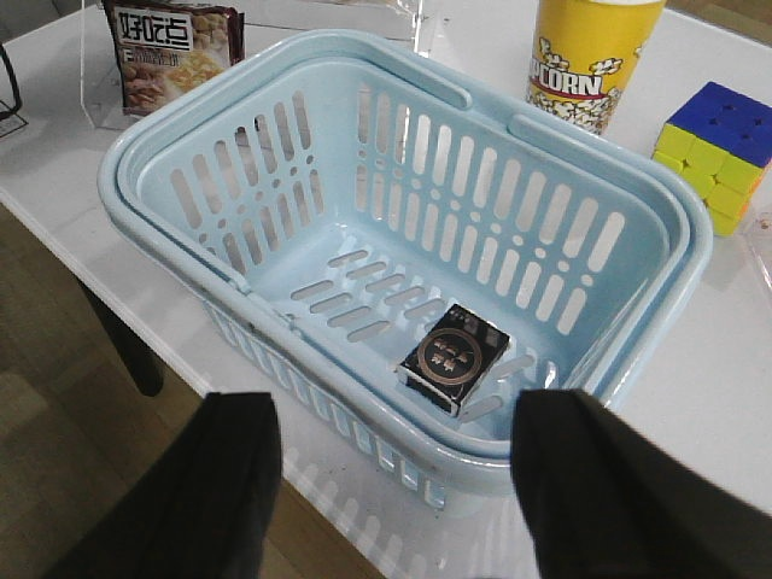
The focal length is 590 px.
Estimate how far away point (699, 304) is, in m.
0.52
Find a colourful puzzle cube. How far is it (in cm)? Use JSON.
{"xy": [714, 141], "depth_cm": 51.1}
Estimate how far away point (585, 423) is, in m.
0.10
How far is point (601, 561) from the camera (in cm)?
7.2
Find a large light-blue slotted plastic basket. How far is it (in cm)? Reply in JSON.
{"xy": [341, 189], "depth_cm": 53.1}
